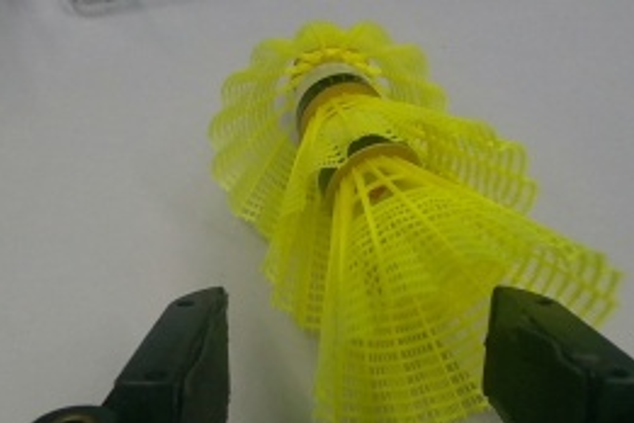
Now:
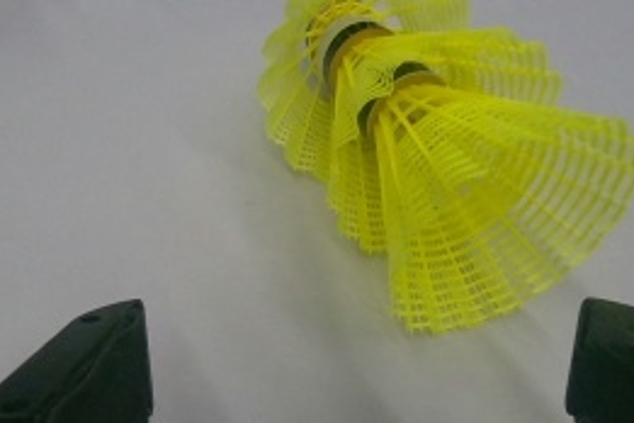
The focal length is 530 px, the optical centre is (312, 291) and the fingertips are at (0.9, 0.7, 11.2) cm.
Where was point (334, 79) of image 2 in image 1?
[304, 127]
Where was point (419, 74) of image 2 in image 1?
[391, 145]
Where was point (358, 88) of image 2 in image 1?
[316, 151]
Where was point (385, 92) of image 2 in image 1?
[339, 165]
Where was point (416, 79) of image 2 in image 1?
[388, 150]
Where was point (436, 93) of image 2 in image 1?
[406, 172]
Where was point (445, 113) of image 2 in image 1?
[409, 200]
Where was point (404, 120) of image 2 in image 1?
[364, 196]
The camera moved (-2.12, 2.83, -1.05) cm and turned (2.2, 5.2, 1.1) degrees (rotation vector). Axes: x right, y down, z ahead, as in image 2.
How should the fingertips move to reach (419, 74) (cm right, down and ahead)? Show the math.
Match in image 1: (391, 145)
Lens distortion: small
With the camera's turn undone = (391, 145) rotated by (-2.2, -5.2, -1.1) degrees = (339, 167)
Disparity in y = 167 - 74 = 93 px
Pixels from centre = 167 - 291 = -124 px
Depth = (focal length × move down - pixels from centre × move ahead) / disparity = (530 × 2.83 - (-124) × (-1.05)) / 93 = (1499.9 - 130.2) / 93 = 1369.7 / 93 = 14.7 cm
Right of the camera = (x - centre x) × depth / focal length = (419 - 312) × 14.7 / 530 = 3.0 cm
Down from the camera = (y - centre y) × depth / focal length = (74 - 291) × 14.7 / 530 = -6.0 cm
Offset = (right, down, depth) - fingertips = (3.0, -6.0, 14.7) - (0.9, 0.7, 11.2) = (2.1, -6.7, 3.5) cm
Would the fingertips close on that exact spot? no
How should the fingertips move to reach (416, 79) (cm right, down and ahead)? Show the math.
Match in image 1: (388, 150)
Lens distortion: small
With the camera's turn undone = (388, 150) rotated by (-2.2, -5.2, -1.1) degrees = (336, 172)
Disparity in y = 172 - 79 = 93 px
Pixels from centre = 172 - 291 = -119 px
Depth = (focal length × move down - pixels from centre × move ahead) / disparity = (530 × 2.83 - (-119) × (-1.05)) / 93 = (1499.9 - 124.95) / 93 = 1374.95 / 93 = 14.8 cm
Right of the camera = (x - centre x) × depth / focal length = (416 - 312) × 14.8 / 530 = 2.9 cm
Down from the camera = (y - centre y) × depth / focal length = (79 - 291) × 14.8 / 530 = -5.9 cm
Offset = (right, down, depth) - fingertips = (2.9, -5.9, 14.8) - (0.9, 0.7, 11.2) = (2.0, -6.6, 3.6) cm
Would the fingertips close on that exact spot? no
